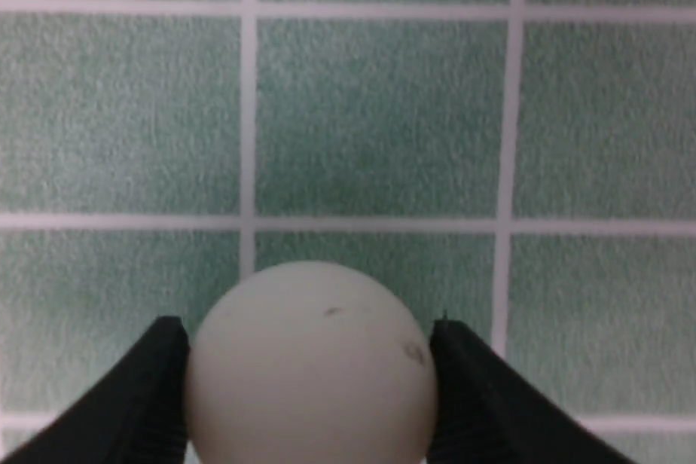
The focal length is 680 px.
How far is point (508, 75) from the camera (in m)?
0.139
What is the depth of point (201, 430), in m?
0.102
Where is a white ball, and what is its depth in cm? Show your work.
Location: (309, 382)
Endpoints: (188, 363), (432, 363)
Apparent size = 432 − 188 = 244 px
True size ≈ 3.8 cm
Depth = focal length × true size / apparent size = 680 × 3.8 / 244 = 10.6 cm
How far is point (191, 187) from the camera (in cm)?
14.2
